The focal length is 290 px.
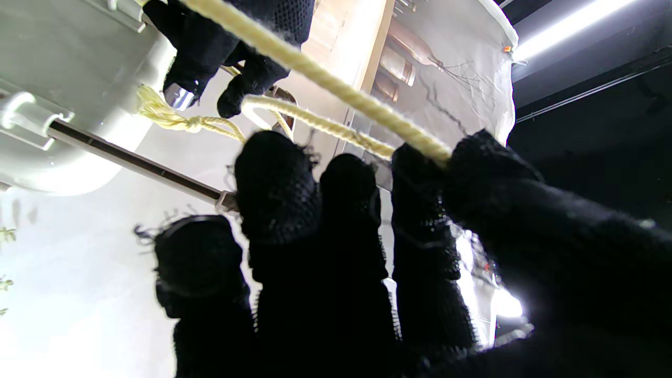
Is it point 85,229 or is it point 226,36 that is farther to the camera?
point 85,229

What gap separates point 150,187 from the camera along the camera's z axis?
0.45 metres

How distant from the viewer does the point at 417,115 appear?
0.71 m

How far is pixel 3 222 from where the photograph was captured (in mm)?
376

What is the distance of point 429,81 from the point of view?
75.2cm

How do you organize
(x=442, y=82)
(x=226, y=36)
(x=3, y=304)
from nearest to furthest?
1. (x=226, y=36)
2. (x=3, y=304)
3. (x=442, y=82)

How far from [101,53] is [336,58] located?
521mm

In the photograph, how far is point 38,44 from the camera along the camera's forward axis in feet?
0.62

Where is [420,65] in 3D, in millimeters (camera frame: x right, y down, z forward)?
(229, -338, 752)

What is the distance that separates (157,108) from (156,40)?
5.5cm

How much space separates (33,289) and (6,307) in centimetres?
3.5

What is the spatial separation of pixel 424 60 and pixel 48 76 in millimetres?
768

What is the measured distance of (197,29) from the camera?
155 mm

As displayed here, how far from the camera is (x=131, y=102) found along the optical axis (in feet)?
0.73

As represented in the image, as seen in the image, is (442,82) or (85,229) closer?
(85,229)

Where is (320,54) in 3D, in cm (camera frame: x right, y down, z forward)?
(-2.9, -30.8, 63.3)

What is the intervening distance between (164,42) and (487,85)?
0.89 metres

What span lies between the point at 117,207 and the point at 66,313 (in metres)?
0.16

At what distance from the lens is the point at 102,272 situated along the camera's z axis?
412 millimetres

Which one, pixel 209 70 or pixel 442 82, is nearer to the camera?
pixel 209 70

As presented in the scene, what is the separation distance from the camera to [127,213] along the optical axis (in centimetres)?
43.2

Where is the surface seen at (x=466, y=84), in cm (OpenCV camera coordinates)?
(37.8, -31.0, 81.2)

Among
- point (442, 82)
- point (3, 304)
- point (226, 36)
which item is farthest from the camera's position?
point (442, 82)
